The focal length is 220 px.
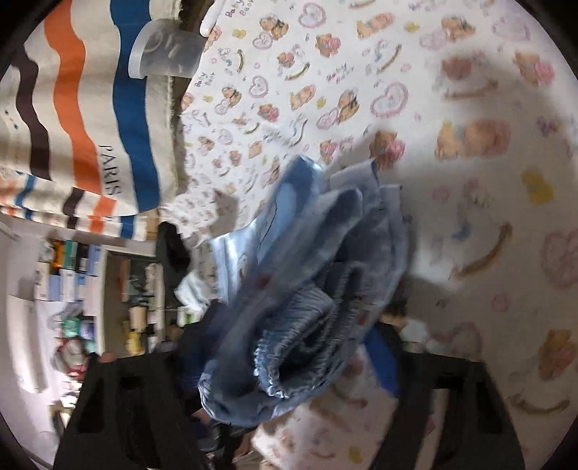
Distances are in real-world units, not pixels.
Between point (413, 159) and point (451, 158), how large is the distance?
0.088 ft

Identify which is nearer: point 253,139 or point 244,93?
point 244,93

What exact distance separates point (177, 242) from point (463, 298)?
383 millimetres

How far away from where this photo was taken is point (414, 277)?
10.9 centimetres

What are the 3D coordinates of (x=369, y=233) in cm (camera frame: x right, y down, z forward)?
(3.9, -0.5, 10.4)

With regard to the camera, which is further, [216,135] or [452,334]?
[216,135]

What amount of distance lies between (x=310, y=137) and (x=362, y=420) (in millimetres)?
252

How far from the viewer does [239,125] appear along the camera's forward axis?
0.310m

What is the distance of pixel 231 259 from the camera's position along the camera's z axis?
9.12 inches

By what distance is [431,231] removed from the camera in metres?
0.102

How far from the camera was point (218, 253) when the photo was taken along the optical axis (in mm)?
251

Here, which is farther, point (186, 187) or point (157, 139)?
point (186, 187)

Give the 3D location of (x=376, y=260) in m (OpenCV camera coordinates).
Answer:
(0.043, 0.008, 0.103)

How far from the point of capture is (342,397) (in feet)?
0.428

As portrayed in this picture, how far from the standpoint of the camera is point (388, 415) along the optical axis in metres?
0.097

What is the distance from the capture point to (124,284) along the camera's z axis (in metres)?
1.250

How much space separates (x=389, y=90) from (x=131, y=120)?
393 millimetres

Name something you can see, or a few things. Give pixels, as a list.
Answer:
- bunched pants [307,289]
